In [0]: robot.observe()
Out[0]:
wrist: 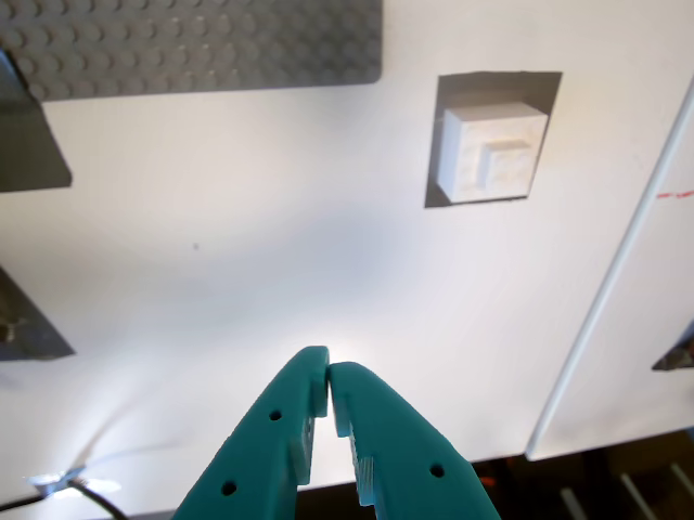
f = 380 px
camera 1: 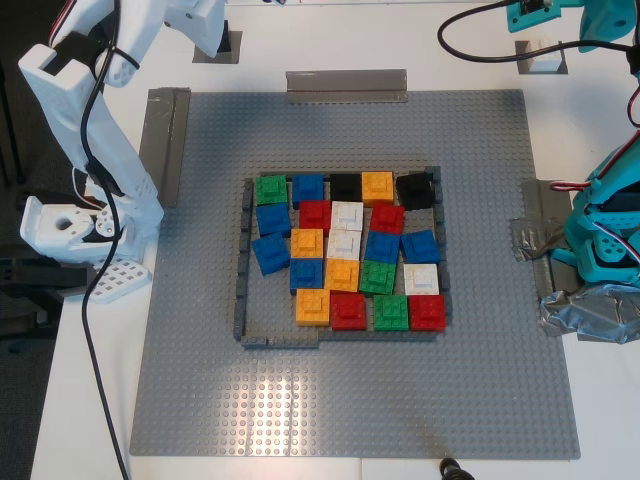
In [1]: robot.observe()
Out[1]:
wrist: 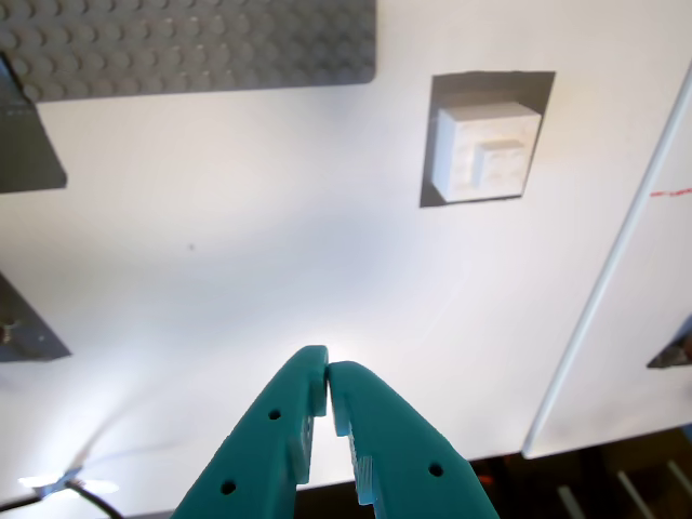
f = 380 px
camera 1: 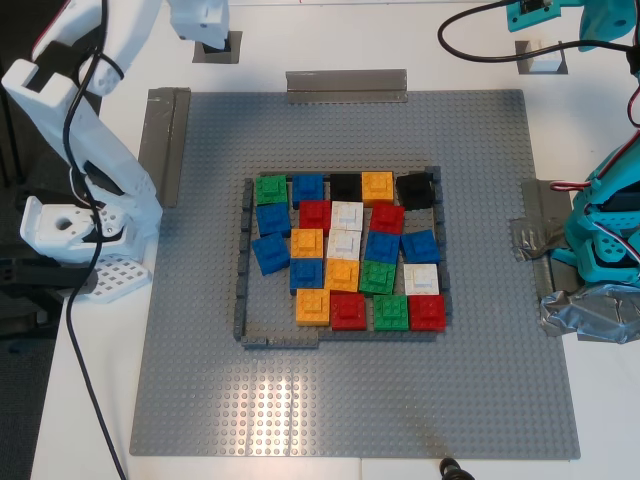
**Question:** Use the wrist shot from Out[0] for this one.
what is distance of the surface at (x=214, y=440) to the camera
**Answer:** 26.1cm

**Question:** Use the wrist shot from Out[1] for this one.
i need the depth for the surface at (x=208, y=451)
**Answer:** 27.5cm

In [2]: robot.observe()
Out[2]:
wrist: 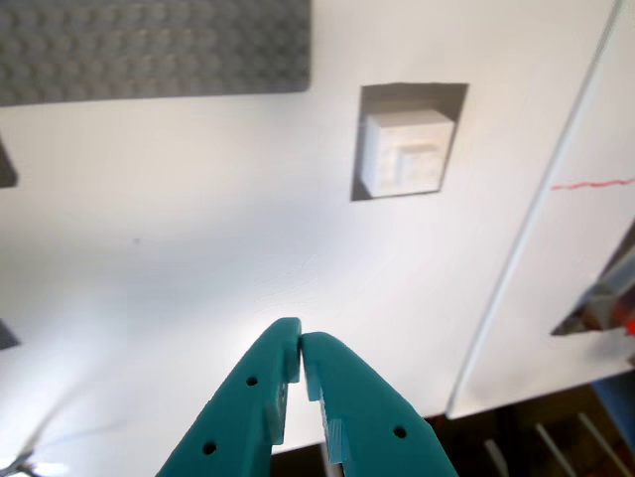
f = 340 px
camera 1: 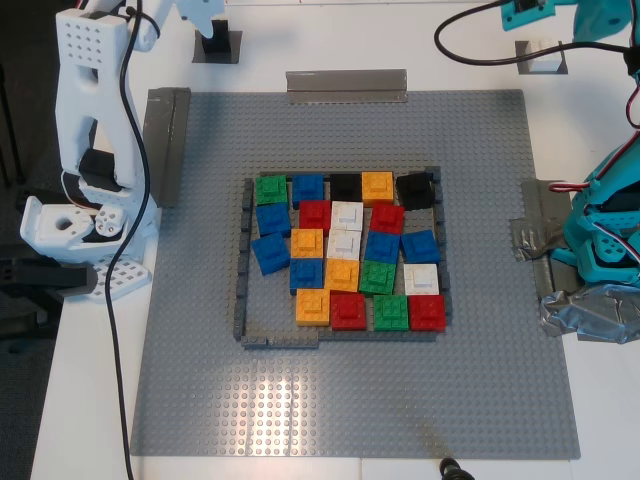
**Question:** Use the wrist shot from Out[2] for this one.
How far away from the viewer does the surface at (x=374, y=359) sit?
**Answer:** 28.8cm

